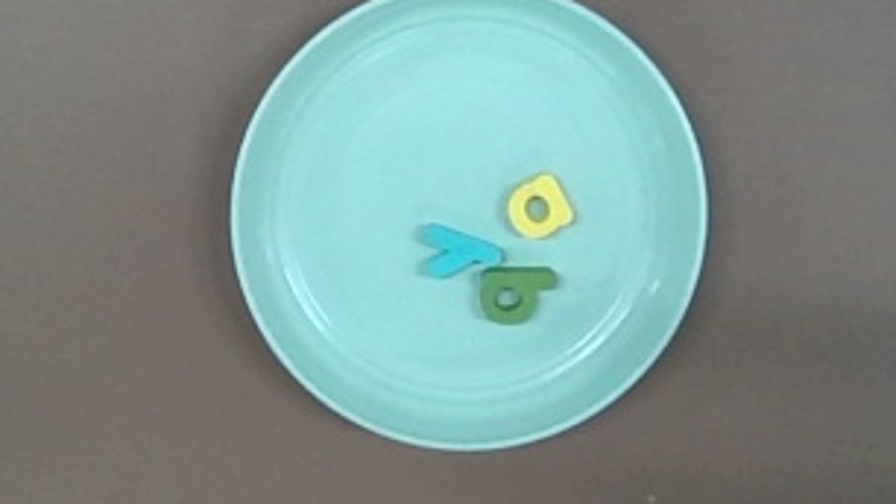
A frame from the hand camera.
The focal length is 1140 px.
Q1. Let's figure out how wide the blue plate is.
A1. roughly 19.8 cm

